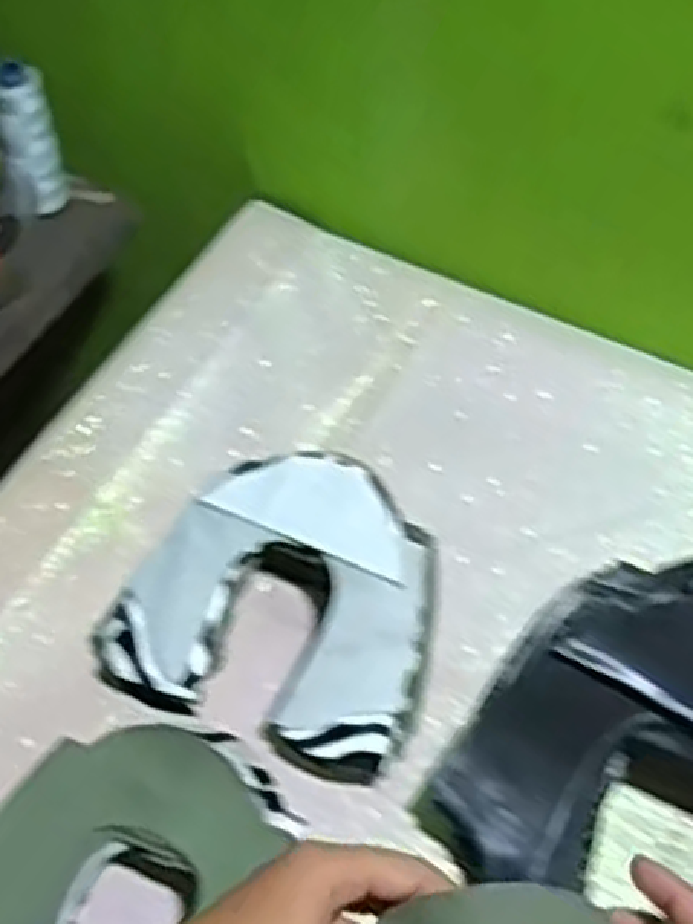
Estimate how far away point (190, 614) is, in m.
0.610
